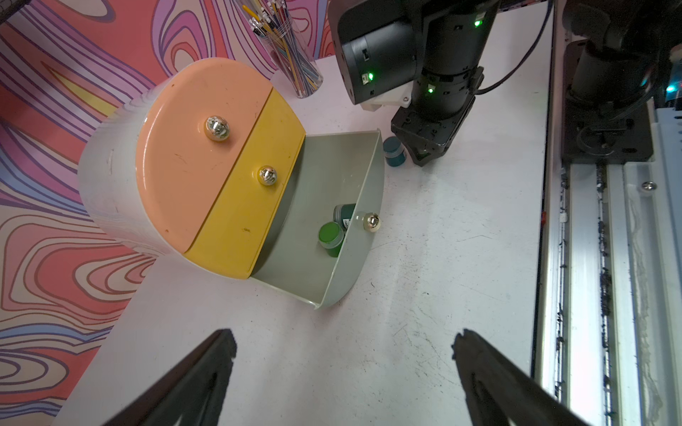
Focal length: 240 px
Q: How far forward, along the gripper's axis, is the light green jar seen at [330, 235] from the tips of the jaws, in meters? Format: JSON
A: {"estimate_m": 0.199}
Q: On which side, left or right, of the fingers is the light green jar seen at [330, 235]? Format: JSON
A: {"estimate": "left"}
